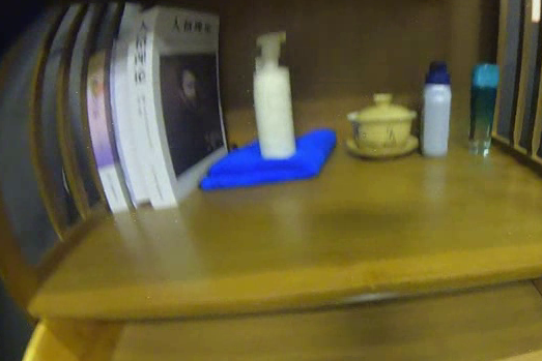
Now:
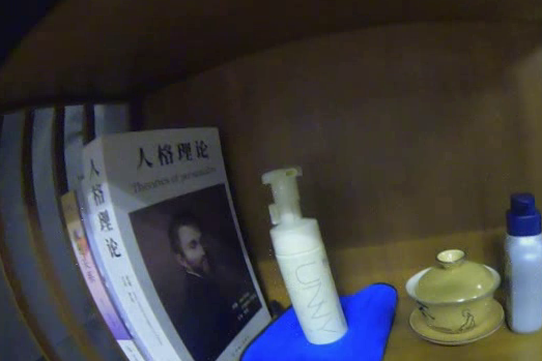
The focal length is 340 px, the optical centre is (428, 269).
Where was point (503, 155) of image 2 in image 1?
[431, 46]
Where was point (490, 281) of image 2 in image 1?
[410, 114]
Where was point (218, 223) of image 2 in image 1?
[206, 81]
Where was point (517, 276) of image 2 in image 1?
[429, 112]
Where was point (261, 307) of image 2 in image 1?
[223, 145]
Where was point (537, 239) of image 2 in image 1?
[446, 87]
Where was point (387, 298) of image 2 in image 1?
[329, 136]
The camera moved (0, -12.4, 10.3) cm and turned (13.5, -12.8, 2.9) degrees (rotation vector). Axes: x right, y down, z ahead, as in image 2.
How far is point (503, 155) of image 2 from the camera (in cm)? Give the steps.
Same point in image 1: (431, 46)
Lens distortion: too large to triangulate
Estimated depth ≈ 33.9 cm
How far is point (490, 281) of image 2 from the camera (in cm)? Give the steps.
Same point in image 1: (410, 114)
Lens distortion: too large to triangulate
Estimated depth ≈ 27.7 cm
